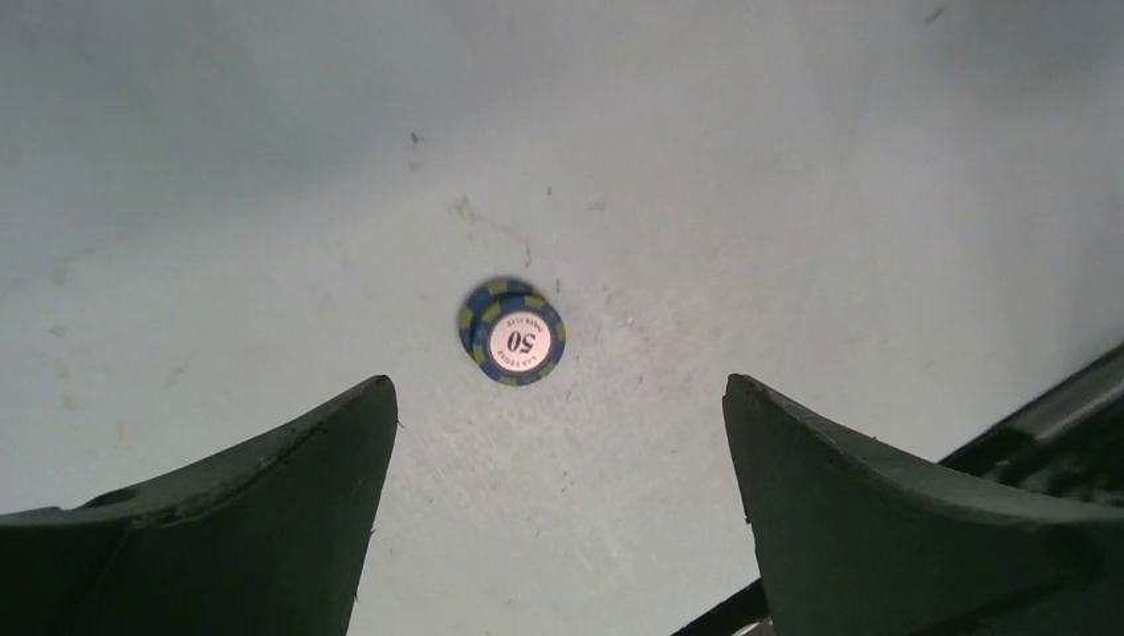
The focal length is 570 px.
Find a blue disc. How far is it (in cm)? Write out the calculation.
Location: (521, 330)
Edge pixels: (472, 339), (565, 339)
Size in the image = 565 - 472 = 93 px
Real size: about 4.0 cm
Depth = focal length * real size / size in the image = 570 * 4.0 / 93 = 24.5 cm
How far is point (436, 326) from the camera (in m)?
0.234
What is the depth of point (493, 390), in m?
0.250
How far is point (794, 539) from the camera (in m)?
0.104
